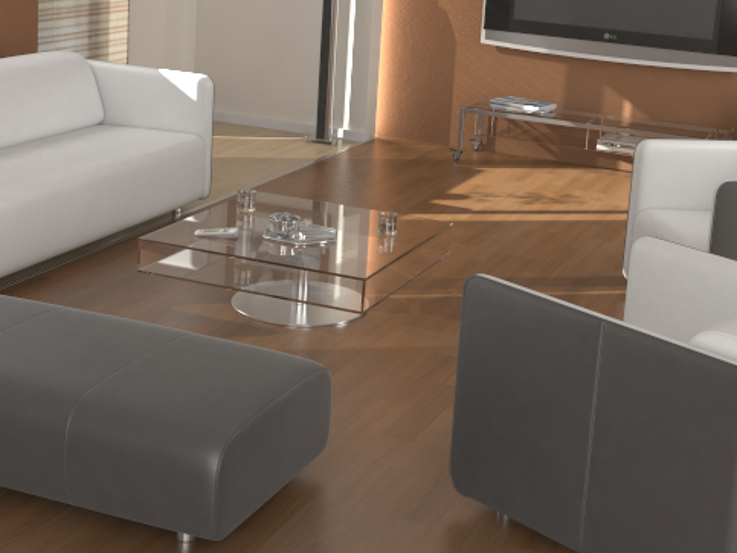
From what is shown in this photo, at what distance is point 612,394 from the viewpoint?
3.23 meters

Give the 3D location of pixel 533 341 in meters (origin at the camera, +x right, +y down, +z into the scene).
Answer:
(0.41, 0.16, 3.39)

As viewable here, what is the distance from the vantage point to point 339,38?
8.35 m

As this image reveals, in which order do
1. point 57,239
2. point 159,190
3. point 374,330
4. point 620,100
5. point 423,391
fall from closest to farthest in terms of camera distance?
point 423,391 → point 374,330 → point 57,239 → point 159,190 → point 620,100

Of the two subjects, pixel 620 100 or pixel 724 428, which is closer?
pixel 724 428

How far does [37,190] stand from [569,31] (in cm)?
378

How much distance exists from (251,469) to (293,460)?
26 cm

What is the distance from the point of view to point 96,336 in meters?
3.81

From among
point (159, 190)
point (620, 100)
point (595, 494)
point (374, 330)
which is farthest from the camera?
point (620, 100)

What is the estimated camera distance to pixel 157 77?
6462mm

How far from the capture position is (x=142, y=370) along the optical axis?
3.59 meters

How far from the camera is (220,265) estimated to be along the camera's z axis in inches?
201

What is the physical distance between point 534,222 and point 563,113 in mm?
1359

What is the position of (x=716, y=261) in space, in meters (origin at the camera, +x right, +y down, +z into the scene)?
(0.98, -0.04, 3.79)

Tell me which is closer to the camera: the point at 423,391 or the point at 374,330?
the point at 423,391

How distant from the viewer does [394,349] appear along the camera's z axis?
4875 millimetres

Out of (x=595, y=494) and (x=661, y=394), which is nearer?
(x=661, y=394)

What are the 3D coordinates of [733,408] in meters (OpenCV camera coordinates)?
(0.80, 0.29, 2.98)

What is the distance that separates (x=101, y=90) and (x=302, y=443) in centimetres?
340

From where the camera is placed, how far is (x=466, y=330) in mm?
3568

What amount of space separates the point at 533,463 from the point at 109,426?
1.06 m

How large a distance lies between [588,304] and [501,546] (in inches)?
83.8

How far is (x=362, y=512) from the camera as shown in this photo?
3.66 metres
